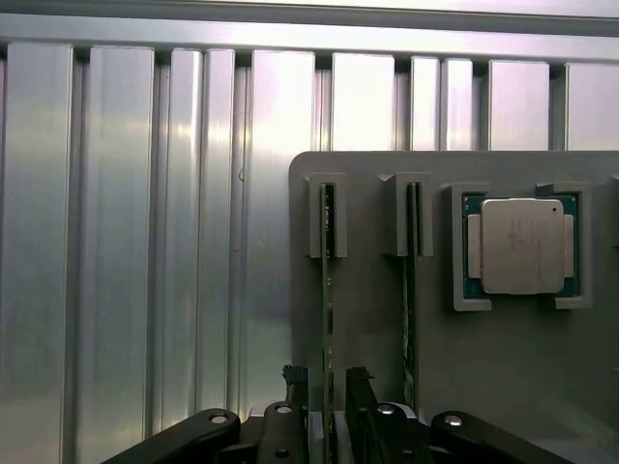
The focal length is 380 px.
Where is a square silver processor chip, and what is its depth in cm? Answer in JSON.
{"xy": [523, 246], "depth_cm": 16.9}
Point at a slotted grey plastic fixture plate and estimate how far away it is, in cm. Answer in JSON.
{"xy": [502, 368], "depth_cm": 18.2}
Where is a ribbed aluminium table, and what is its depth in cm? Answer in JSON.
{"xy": [144, 241], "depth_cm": 18.4}
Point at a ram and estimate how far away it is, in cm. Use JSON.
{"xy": [328, 261], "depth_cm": 16.5}
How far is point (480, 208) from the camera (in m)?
0.171
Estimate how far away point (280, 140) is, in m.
0.186
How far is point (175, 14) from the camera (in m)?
0.188
